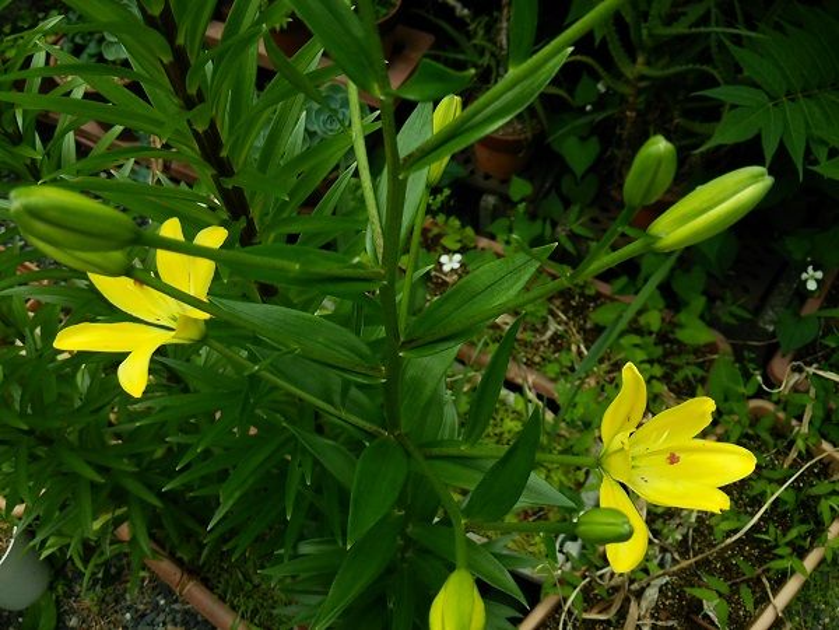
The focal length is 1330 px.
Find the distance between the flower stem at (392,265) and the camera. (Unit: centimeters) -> About 70.2 cm.
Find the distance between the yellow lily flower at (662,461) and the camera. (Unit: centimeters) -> About 79.0 cm.
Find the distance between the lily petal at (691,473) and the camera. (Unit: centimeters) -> About 78.5 cm.
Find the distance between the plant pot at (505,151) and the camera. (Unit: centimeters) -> About 162.7 cm.
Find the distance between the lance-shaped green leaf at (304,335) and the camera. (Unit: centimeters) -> About 78.5 cm.
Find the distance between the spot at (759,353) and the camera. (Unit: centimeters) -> About 155.4 cm.
